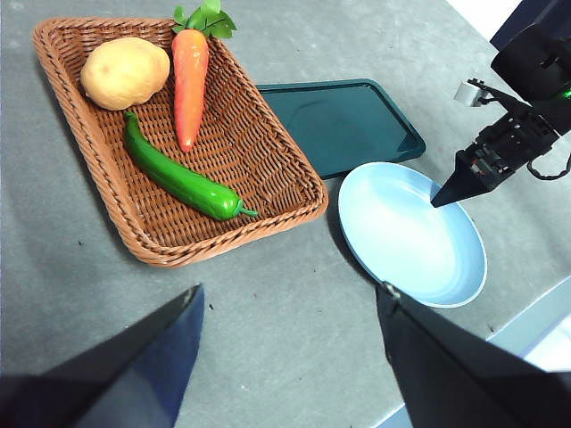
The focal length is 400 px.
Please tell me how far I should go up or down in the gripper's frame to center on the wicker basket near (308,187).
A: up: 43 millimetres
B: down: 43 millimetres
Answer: B
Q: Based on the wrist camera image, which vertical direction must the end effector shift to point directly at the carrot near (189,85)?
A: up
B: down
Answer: A
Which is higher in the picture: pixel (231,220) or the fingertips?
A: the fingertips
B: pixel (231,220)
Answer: B
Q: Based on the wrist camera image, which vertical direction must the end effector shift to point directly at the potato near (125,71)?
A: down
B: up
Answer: B
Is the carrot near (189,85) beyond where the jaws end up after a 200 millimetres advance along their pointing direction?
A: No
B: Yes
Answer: B
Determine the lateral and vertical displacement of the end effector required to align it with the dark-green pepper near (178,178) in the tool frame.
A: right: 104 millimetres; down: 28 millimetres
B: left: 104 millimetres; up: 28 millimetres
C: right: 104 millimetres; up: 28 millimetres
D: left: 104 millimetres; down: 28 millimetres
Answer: D
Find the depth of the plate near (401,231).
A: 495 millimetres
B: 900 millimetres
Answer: A
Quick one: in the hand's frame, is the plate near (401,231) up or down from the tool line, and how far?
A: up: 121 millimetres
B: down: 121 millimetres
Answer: B
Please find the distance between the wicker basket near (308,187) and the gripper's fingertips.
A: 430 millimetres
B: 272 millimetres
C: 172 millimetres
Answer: B
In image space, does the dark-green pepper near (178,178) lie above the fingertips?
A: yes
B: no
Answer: A
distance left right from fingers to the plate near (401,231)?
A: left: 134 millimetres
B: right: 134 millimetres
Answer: B
